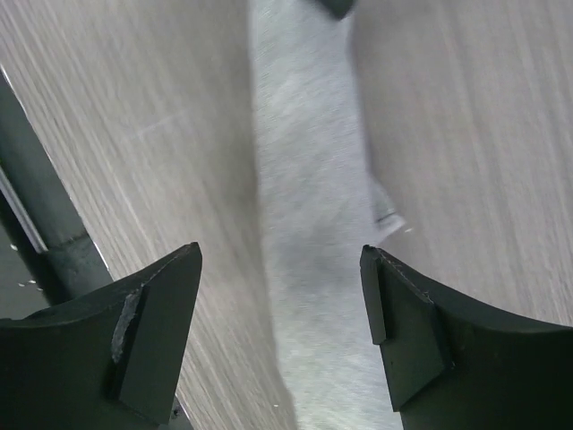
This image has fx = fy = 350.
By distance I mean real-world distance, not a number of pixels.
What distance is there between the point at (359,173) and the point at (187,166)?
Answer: 9.3 cm.
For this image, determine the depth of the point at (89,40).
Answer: 17.7 cm.
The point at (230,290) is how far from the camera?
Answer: 21.0 cm.
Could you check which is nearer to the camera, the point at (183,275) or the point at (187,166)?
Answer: The point at (183,275).
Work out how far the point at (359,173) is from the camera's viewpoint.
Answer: 17.8 cm.
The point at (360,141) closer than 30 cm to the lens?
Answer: Yep.
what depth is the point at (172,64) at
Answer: 18.1 cm.
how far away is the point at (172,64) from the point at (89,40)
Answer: 4.3 cm.
